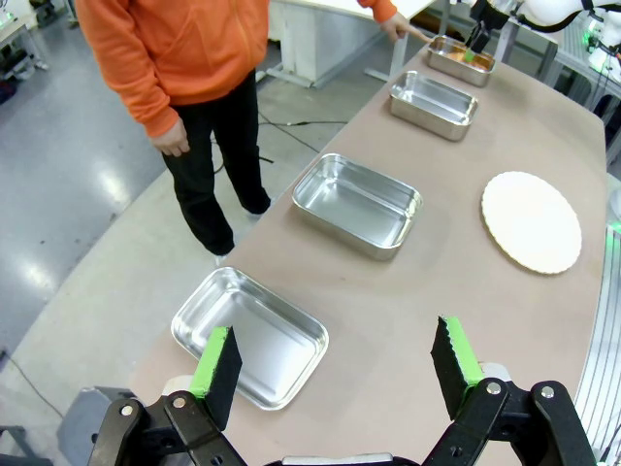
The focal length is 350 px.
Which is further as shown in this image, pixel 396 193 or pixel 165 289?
pixel 165 289

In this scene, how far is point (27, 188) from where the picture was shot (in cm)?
184.6

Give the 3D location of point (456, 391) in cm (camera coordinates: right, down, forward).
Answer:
(4.8, 5.1, 10.2)

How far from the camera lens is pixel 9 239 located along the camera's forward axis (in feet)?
5.35

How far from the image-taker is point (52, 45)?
10.332ft

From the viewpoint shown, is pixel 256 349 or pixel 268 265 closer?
pixel 256 349

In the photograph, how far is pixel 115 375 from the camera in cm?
128.8

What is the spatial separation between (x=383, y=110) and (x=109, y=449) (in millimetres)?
762

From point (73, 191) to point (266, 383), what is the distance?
2.03 m

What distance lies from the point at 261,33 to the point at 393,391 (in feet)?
2.72

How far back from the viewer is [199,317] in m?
0.46

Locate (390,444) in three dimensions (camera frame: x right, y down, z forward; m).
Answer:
(0.104, 0.266, 0.394)

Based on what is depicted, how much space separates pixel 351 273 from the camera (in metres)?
0.52

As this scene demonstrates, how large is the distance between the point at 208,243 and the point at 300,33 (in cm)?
142.7

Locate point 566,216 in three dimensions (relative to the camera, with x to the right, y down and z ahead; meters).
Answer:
(0.501, -0.043, 0.562)

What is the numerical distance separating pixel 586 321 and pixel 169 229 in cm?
169.7

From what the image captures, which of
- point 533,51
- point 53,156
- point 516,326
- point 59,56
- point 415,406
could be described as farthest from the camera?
point 59,56

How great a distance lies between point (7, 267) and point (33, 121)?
1.50m

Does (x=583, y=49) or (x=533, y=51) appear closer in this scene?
(x=583, y=49)

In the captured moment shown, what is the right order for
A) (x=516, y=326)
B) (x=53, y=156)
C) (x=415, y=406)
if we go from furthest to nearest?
1. (x=53, y=156)
2. (x=516, y=326)
3. (x=415, y=406)

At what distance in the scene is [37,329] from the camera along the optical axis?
4.476ft

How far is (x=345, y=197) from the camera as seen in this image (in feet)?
1.94

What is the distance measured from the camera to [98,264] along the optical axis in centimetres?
156.2
